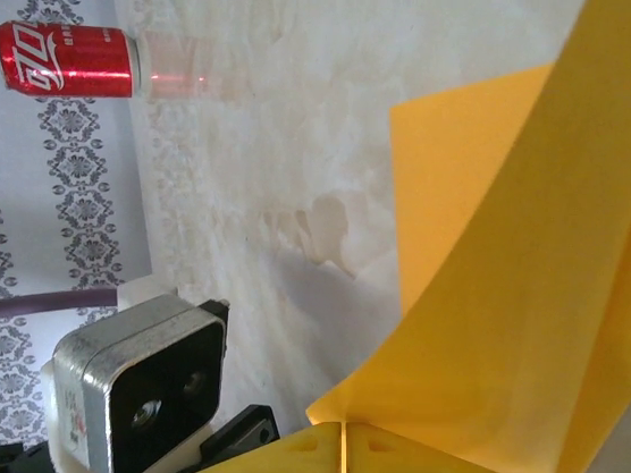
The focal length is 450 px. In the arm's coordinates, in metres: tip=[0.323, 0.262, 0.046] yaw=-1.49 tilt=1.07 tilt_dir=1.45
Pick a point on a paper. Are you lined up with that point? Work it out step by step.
Paper: at (546, 283)
Where the gripper would land, going straight down: (467, 400)
Error right in the image: about 0.020 m
Error up in the image: about 0.037 m
Image right, in the arm's axes = (cos(yaw), sin(yaw)) = (cos(-1.49), sin(-1.49)) = (0.081, -0.997)
Image up, in the arm's axes = (-sin(yaw), cos(yaw)) = (0.997, 0.081)
Move = error right * image right + error up * image up = 0.020 * (0.081, -0.997) + 0.037 * (0.997, 0.081) = (0.039, -0.017) m
New position = tip + move = (0.323, 0.262) + (0.039, -0.017) = (0.362, 0.245) m
Length of the move = sqrt(0.039^2 + (-0.017)^2) = 0.043 m
Lined up (within 0.02 m)? 0.043 >= 0.02, so no
